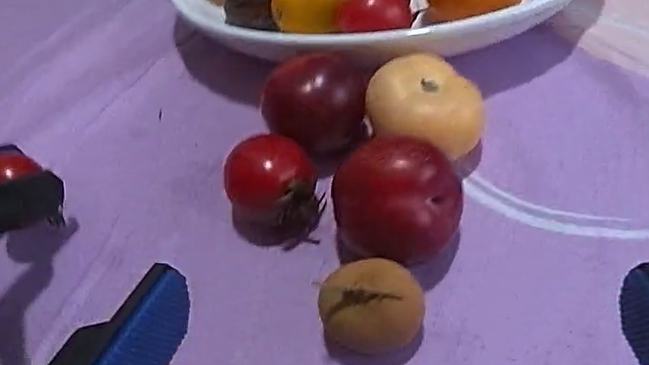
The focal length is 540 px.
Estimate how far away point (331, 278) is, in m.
0.142
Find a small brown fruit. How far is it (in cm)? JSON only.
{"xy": [368, 302], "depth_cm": 13.5}
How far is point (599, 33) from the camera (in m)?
0.260
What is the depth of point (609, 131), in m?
0.208
